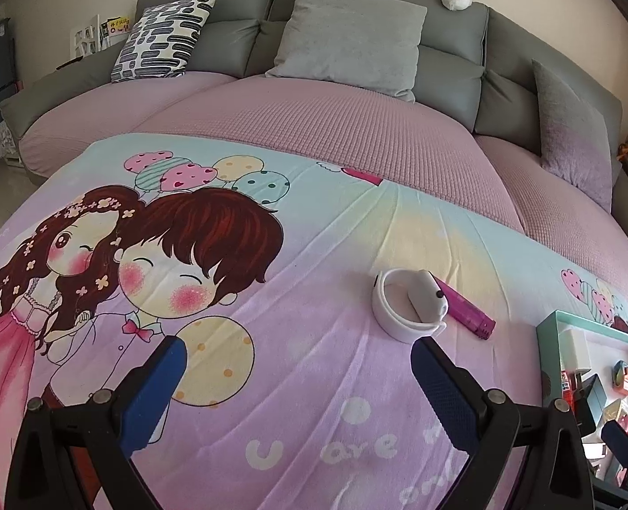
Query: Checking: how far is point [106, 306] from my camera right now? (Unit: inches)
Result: About 6.5 in.
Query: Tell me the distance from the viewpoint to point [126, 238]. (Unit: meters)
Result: 0.202 m or so.
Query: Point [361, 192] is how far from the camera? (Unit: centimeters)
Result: I'd say 28.9 cm.
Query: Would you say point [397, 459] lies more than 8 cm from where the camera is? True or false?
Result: true
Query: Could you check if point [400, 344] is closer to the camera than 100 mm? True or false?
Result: false
